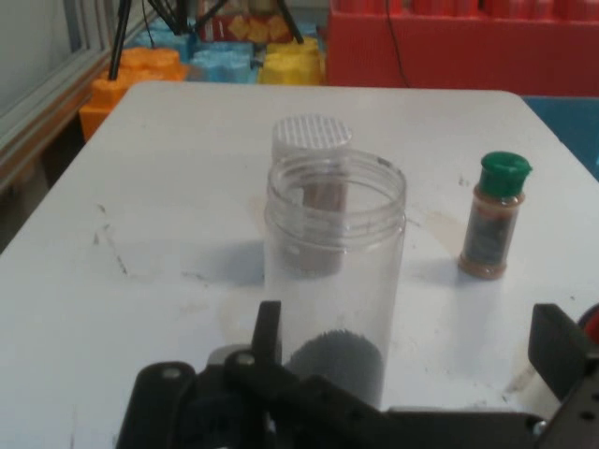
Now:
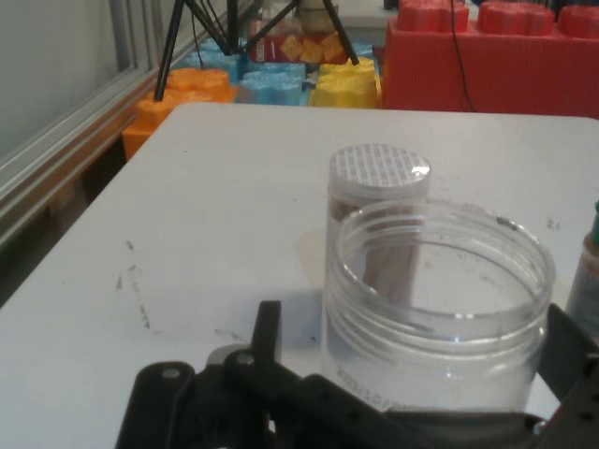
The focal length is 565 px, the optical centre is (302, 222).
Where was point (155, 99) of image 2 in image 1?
[110, 78]
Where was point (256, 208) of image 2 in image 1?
[212, 174]
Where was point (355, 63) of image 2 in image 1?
[300, 42]
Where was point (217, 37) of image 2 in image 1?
[166, 17]
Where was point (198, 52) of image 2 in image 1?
[149, 32]
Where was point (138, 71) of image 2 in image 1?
[90, 52]
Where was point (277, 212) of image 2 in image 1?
[231, 178]
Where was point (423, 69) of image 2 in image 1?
[361, 48]
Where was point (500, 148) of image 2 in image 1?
[425, 119]
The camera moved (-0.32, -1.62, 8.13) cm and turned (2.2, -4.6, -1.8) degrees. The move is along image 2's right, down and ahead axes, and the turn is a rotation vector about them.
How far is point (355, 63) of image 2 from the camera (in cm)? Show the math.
In image 1: (300, 42)
Lens distortion: small
Without the rotation = (300, 42) rotated by (-2.2, 4.6, 1.8) degrees = (350, 66)
Shift in x = 350 - 355 = -5 px, too small to triangulate
Depth ≈ 113.4 cm
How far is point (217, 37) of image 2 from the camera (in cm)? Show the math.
In image 1: (166, 17)
Lens distortion: small
Without the rotation = (166, 17) rotated by (-2.2, 4.6, 1.8) degrees = (221, 41)
Shift in x = 221 - 217 = 4 px, too small to triangulate
Depth ≈ 103.0 cm
